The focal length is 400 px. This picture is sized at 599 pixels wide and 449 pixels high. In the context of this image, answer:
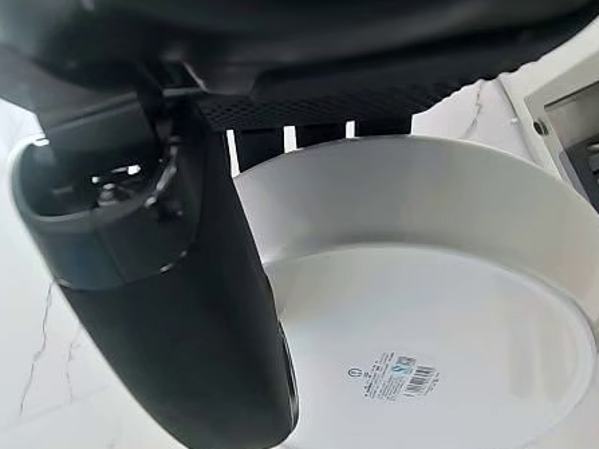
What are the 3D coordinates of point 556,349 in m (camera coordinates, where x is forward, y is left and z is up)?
(0.152, -0.092, -0.045)

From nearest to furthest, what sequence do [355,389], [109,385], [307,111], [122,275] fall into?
[122,275]
[307,111]
[355,389]
[109,385]

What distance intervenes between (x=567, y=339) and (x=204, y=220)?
14.7 cm

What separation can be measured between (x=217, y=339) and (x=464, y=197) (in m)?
0.097

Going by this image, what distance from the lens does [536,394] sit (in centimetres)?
16.1

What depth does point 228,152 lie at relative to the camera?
0.073 metres

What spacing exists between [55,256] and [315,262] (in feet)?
0.271

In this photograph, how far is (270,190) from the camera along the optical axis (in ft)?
0.440

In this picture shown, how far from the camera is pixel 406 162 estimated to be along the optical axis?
0.129 metres

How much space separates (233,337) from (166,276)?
0.019m

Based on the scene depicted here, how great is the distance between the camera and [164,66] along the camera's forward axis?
54mm

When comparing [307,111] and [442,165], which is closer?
[307,111]

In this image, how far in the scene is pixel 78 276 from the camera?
5.9 cm

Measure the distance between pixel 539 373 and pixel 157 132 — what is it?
16.1 centimetres

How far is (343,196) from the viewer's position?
0.422 ft

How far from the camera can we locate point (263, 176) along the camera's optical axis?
5.27 inches

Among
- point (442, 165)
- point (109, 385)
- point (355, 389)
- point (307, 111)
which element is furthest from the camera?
point (109, 385)

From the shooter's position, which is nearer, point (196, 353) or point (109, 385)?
point (196, 353)

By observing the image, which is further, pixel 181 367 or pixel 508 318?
pixel 508 318

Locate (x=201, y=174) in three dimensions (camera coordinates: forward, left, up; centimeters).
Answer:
(6.3, 1.6, 0.8)

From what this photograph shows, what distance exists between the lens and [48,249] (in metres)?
0.057

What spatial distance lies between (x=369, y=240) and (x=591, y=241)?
0.087 metres

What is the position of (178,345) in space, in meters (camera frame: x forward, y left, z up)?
(0.069, 0.022, -0.022)
